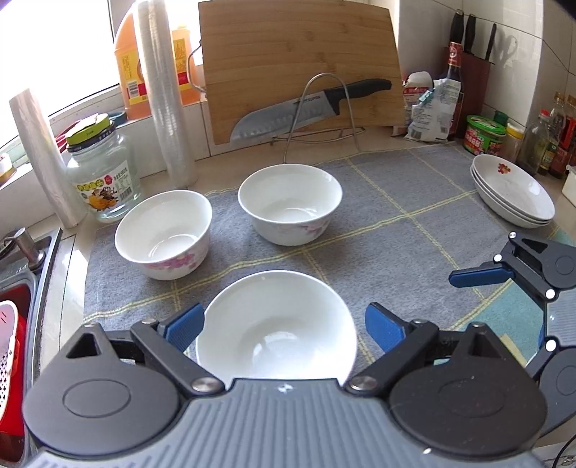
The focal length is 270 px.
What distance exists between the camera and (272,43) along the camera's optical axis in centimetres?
33.4

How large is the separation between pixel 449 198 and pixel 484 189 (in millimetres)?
62

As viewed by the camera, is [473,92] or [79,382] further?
[473,92]

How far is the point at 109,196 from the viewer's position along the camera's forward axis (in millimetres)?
323

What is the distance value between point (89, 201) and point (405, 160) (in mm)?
529

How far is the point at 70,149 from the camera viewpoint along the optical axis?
26.6cm

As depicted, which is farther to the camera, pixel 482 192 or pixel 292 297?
pixel 482 192

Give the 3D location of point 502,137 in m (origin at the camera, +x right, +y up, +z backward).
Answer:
(0.484, 0.235, -0.414)

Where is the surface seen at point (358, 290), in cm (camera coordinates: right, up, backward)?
(7.3, -4.7, -25.7)

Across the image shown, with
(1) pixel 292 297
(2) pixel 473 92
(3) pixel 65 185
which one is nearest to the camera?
(1) pixel 292 297

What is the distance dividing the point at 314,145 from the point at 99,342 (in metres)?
0.474

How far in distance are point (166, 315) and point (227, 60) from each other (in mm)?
358

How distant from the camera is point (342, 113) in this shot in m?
0.403

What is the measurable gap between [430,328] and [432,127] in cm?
54.5

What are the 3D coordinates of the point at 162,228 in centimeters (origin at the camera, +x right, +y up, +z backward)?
(-14.7, 1.8, -30.0)

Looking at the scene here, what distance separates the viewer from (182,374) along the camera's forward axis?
6.0 centimetres

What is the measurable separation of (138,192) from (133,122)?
0.407 feet

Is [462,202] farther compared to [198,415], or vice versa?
[462,202]

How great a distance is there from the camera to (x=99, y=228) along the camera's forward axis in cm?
34.1

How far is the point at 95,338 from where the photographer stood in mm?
73

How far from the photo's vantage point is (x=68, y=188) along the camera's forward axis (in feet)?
1.046

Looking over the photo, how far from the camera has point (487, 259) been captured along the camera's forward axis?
27.3 centimetres

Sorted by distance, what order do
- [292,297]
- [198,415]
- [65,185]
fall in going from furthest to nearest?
[65,185], [292,297], [198,415]
